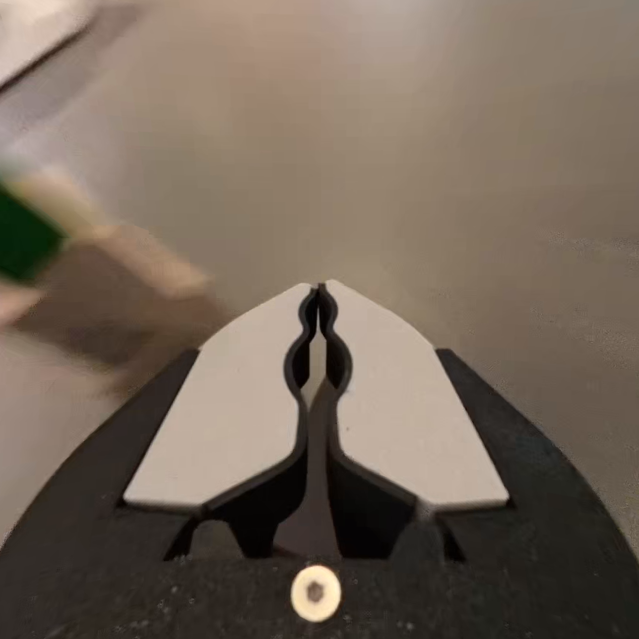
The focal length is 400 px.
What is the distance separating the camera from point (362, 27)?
25.2 cm

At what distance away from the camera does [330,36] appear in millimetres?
254

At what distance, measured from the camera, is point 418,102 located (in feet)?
0.717

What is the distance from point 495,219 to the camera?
0.183m

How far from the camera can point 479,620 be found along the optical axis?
47 mm

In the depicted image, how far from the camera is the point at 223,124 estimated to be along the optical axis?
0.241 metres

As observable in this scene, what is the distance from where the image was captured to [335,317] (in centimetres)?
10.7

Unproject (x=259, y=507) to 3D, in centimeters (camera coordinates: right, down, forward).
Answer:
(-1.0, 3.2, 6.9)

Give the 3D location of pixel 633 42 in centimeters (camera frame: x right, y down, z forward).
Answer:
(16.5, -14.6, 20.7)

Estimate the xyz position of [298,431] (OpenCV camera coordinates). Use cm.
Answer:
(-0.4, 2.1, 7.5)

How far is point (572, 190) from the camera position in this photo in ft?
0.593

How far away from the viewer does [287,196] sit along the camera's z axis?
21.0 centimetres

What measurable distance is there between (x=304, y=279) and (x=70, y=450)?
129 millimetres

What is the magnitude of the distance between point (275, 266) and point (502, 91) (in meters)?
0.154

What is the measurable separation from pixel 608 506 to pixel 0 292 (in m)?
0.193

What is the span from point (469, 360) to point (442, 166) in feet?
0.332

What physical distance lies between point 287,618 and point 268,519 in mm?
26
